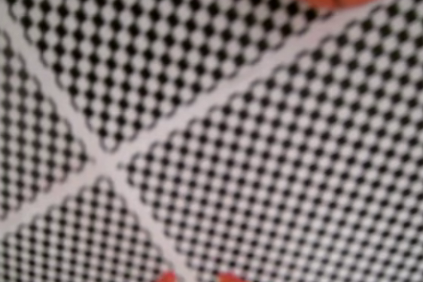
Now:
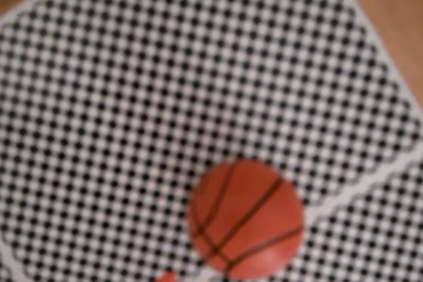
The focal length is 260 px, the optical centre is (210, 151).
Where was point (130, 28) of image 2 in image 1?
out of view
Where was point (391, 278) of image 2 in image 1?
out of view
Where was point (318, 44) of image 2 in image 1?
out of view
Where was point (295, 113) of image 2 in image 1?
out of view
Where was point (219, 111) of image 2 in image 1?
out of view
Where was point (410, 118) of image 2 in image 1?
out of view
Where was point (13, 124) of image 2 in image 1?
out of view
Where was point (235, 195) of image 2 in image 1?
out of view
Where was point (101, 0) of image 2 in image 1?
out of view
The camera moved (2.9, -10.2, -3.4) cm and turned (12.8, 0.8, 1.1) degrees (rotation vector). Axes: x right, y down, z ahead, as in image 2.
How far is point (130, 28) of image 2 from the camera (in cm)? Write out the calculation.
In image 1: out of view, so can't triangulate
Depth by eye ≈ 17.7 cm
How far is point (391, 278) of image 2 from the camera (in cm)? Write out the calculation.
In image 1: out of view, so can't triangulate
Depth by eye ≈ 18.8 cm
